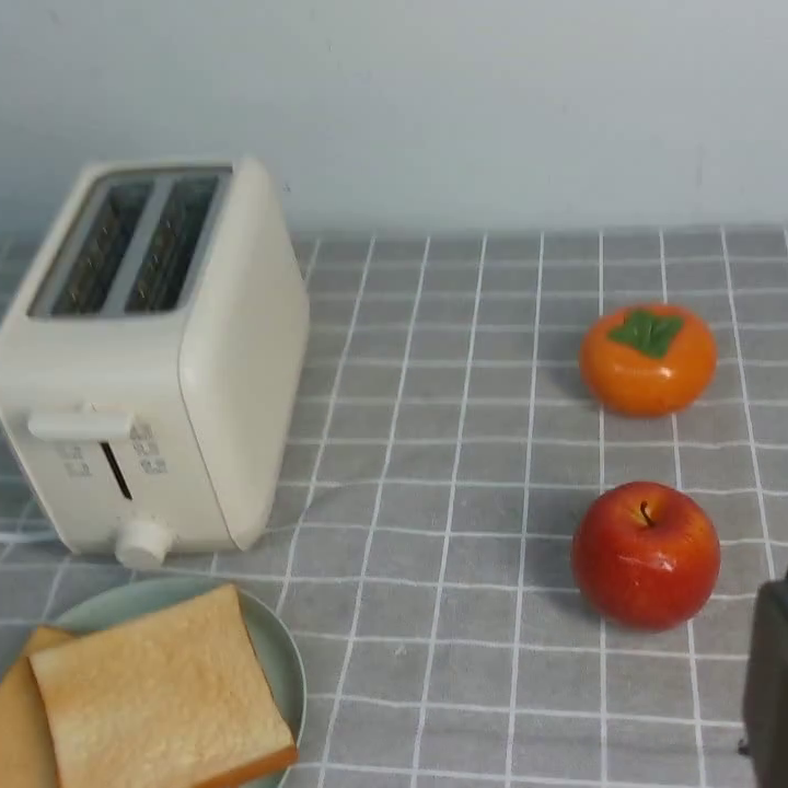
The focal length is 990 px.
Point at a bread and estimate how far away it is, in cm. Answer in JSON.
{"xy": [164, 715], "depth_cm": 49.9}
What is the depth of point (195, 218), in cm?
61.4
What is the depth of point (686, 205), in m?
0.800
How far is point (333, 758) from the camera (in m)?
0.529
